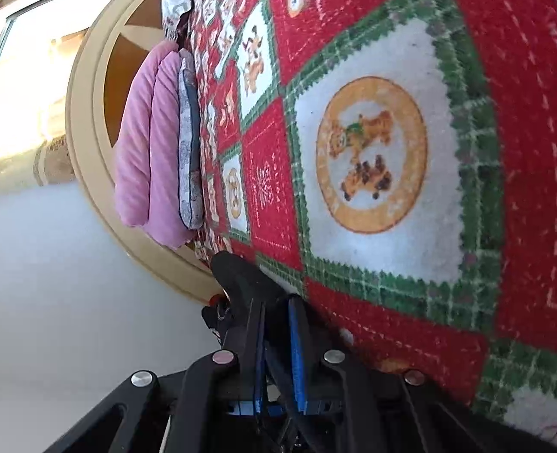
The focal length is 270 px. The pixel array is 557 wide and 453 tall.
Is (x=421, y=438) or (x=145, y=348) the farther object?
(x=145, y=348)

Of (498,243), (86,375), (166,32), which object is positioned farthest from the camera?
(86,375)

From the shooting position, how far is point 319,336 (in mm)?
89

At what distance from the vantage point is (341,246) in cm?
9.3

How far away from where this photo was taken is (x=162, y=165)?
57.9 cm

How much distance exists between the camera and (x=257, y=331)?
3.60 inches

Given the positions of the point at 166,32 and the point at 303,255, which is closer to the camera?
the point at 303,255

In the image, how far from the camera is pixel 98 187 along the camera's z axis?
2.771 feet

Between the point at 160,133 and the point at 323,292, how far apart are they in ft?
1.983

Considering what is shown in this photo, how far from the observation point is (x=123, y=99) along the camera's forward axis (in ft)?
2.768

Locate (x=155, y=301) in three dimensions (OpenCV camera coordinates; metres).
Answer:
(-0.515, 0.309, 0.991)

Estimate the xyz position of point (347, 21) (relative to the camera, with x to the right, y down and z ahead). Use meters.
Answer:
(0.023, -0.068, 0.066)

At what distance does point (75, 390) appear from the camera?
829 millimetres

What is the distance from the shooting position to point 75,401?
0.821 metres

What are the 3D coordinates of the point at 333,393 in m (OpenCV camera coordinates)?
(0.016, 0.047, 0.063)

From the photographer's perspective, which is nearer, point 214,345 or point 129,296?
point 129,296

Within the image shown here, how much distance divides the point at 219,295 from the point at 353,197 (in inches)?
40.23

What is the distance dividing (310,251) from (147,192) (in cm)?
58.8

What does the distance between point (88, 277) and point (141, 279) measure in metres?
0.245

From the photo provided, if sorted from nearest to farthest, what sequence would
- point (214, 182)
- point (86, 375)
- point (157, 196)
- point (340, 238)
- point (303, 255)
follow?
point (340, 238) → point (303, 255) → point (214, 182) → point (157, 196) → point (86, 375)

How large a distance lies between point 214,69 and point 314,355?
1.113 feet

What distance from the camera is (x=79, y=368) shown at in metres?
0.849

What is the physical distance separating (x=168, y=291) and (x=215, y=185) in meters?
0.800
